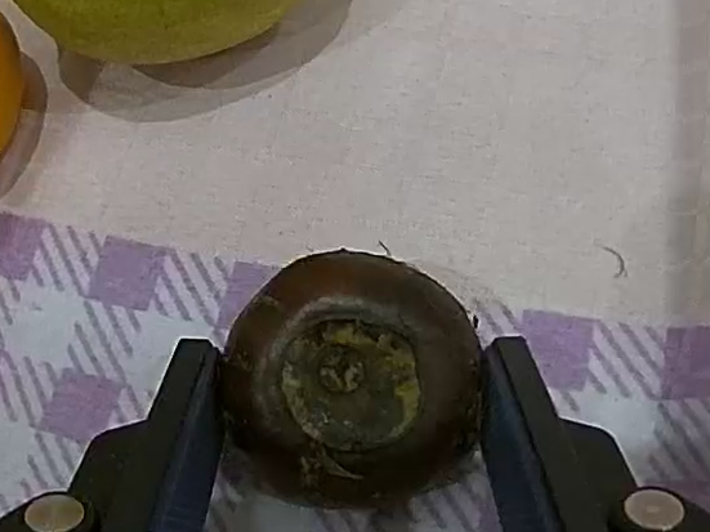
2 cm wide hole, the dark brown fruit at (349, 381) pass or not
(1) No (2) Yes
1
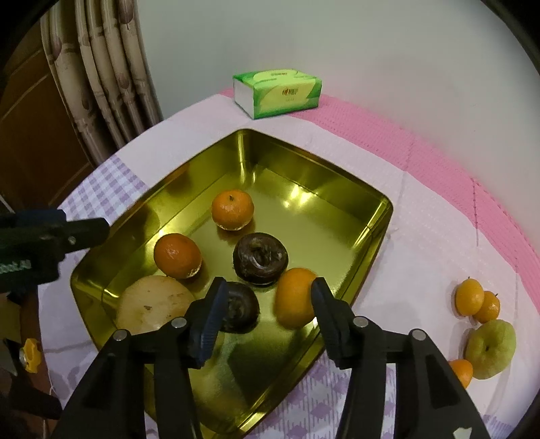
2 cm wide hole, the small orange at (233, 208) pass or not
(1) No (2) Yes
1
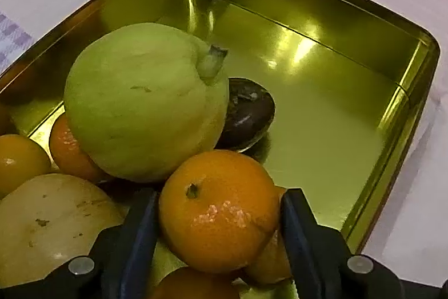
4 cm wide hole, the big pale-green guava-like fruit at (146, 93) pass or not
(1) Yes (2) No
2
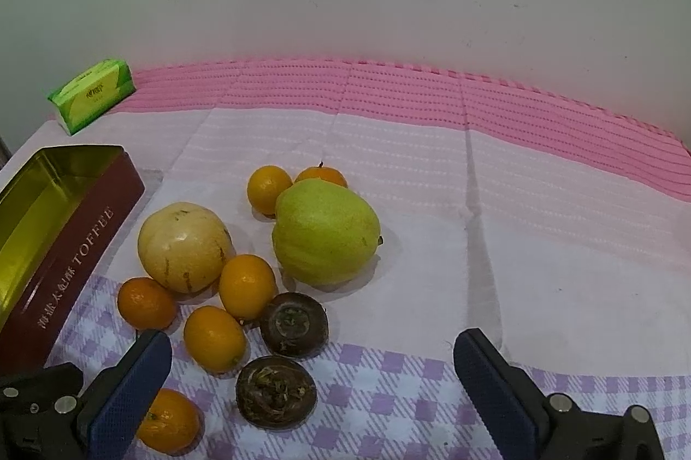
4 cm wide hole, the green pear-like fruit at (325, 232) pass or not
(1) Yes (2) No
2
